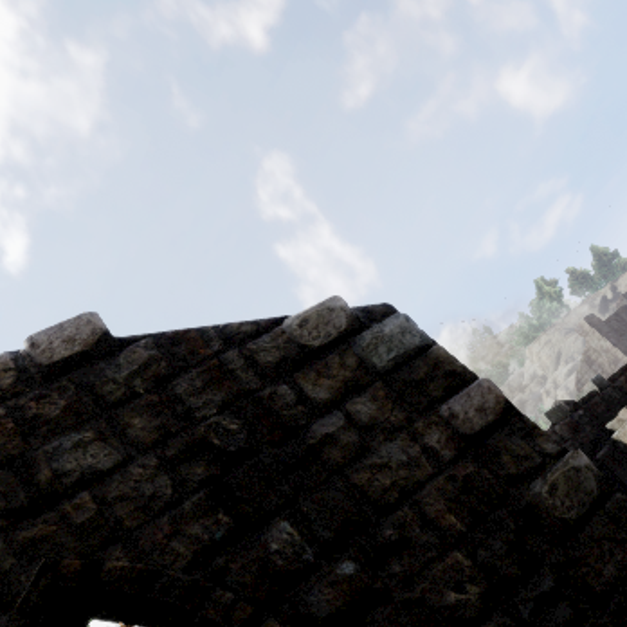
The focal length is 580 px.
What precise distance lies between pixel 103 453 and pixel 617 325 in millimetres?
43801

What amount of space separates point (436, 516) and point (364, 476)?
611mm

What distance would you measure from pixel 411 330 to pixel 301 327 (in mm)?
978

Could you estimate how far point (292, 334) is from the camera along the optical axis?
16.6 ft

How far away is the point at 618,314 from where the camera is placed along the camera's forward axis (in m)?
41.6

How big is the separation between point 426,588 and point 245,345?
243 centimetres

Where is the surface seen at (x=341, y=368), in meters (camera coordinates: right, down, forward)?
(0.25, 0.48, 4.89)

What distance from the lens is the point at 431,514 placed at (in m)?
4.10

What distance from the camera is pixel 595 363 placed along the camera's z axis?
41.1m

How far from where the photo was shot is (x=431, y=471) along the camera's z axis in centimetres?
432

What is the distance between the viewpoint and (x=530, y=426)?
4.58 m

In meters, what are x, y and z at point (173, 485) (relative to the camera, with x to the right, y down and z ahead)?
(-0.99, 1.25, 4.22)

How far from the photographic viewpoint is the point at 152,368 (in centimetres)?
484

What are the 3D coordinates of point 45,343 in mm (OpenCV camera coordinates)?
(-2099, 261, 4879)

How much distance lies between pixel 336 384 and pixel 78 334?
213 cm

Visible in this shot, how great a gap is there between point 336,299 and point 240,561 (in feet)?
7.83

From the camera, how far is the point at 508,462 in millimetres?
4374

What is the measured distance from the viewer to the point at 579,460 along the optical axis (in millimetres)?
4354
